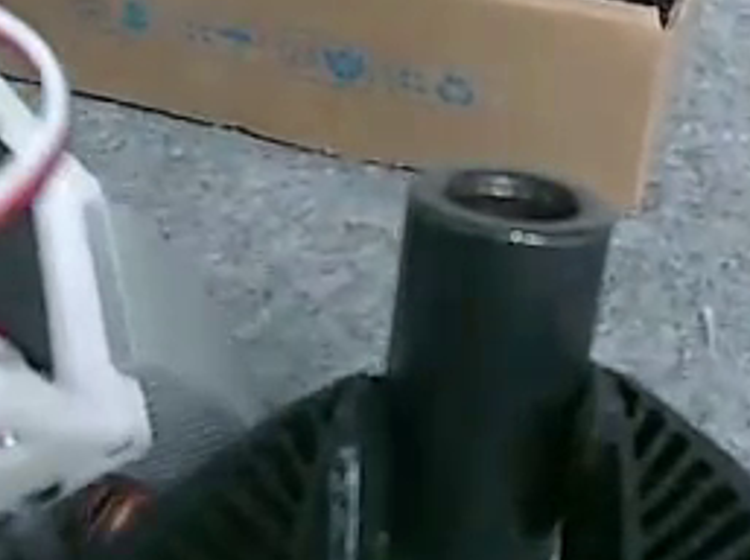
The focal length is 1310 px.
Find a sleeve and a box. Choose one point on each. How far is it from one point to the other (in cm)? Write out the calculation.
Sleeve: pixel (482, 377), depth ≈ 12.3 cm
Box: pixel (302, 56), depth ≈ 25.6 cm
Offset across the image ≈ 5.8 cm
Depth offset = 25.6 - 12.3 = 13.3 cm
Straight-line distance = √(offset across the image² + depth offset²) = √(5.8² + 13.3²) = 14.5 cm
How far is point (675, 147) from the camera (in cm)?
28.0
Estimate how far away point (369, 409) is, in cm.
12.4
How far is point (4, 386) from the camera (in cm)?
13.0
